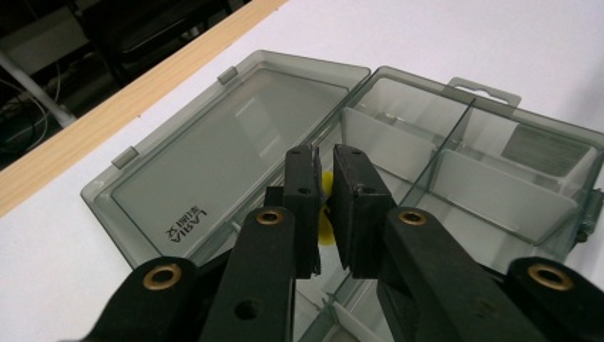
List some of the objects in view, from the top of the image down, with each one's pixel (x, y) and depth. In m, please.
- black chair: [123, 32]; 0.926 m
- gray plastic organizer box: [509, 183]; 0.149 m

